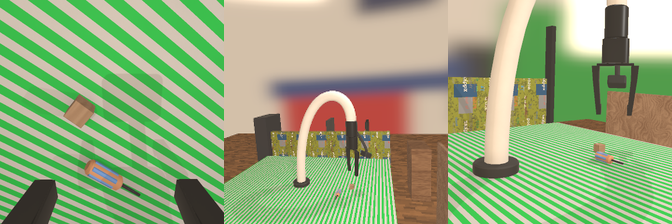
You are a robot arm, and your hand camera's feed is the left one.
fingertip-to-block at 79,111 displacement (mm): left: 33, up: 13 and forward: 77
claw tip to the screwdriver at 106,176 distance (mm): 107
